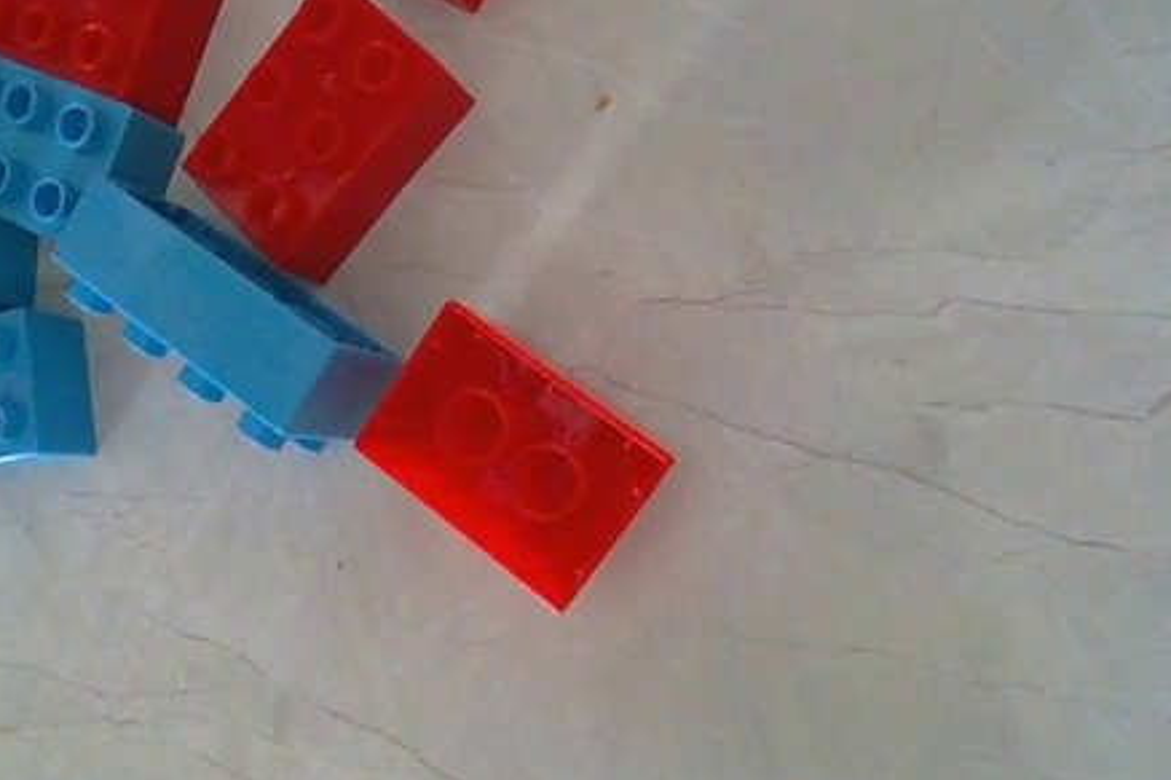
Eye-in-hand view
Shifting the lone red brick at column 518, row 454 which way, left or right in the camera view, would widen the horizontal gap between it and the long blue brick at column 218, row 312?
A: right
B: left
A
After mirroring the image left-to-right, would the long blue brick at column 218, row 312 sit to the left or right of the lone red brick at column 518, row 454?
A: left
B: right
B
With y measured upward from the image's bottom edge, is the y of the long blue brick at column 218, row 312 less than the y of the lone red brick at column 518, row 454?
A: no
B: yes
A
